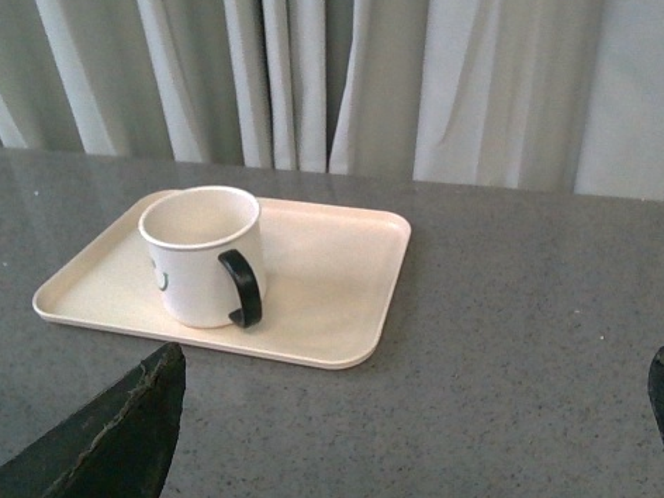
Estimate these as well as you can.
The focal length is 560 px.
The actual distance between the spot at x=78, y=290 and the spot at x=528, y=109 is close to 487mm.
The 3D distance between the spot at x=266, y=83 and the spot at x=277, y=469 comes to 472mm.
Between the spot at x=78, y=290 and the spot at x=148, y=425, the more distant from the lens is the spot at x=78, y=290.
Of the spot at x=277, y=469 and the spot at x=528, y=109, nearest the camera position is the spot at x=277, y=469.
The straight-line distance between the spot at x=516, y=148 and the spot at x=194, y=414 is 442mm.
